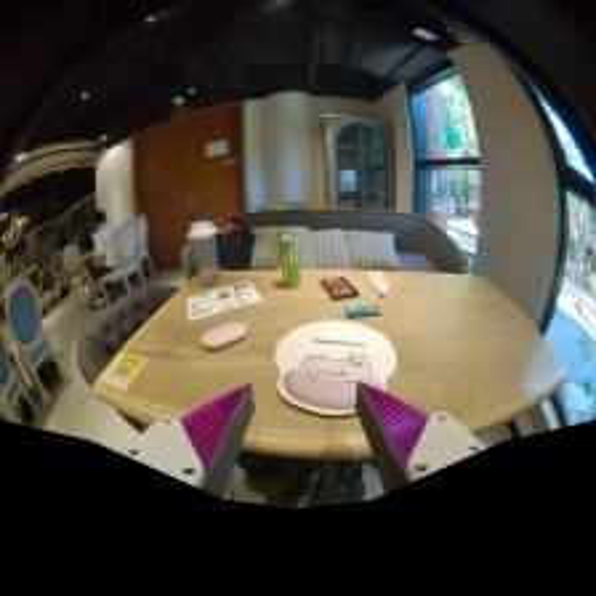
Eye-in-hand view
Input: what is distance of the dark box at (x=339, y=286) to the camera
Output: Approx. 66.5 centimeters
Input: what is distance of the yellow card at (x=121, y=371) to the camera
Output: Approx. 37.7 centimeters
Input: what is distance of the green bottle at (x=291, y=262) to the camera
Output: Approx. 66.2 centimeters
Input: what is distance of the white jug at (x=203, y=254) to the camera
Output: Approx. 69.5 centimeters
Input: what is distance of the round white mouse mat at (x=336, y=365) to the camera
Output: Approx. 39.6 centimeters
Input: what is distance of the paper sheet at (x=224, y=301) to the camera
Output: Approx. 64.4 centimeters
